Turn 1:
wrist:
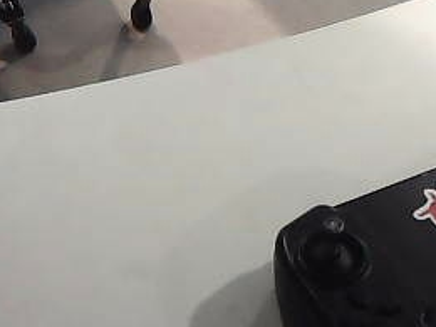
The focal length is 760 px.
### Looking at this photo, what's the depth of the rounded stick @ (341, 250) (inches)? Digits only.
13.1

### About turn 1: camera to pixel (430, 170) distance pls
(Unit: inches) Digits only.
15.2

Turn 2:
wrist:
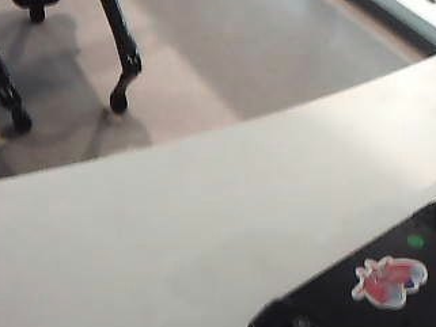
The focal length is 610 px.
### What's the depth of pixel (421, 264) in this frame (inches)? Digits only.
14.4

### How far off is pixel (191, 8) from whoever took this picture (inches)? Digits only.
83.9

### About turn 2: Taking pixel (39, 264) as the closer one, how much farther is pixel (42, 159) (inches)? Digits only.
44.5

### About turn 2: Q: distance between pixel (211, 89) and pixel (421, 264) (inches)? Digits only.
57.2

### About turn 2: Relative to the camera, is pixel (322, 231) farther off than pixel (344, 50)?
nope

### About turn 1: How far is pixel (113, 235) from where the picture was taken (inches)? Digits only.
15.4

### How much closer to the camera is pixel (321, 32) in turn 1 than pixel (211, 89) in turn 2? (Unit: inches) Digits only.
50.3

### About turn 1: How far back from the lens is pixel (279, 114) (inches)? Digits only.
17.8

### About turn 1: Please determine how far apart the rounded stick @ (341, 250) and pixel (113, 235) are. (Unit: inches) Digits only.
4.7

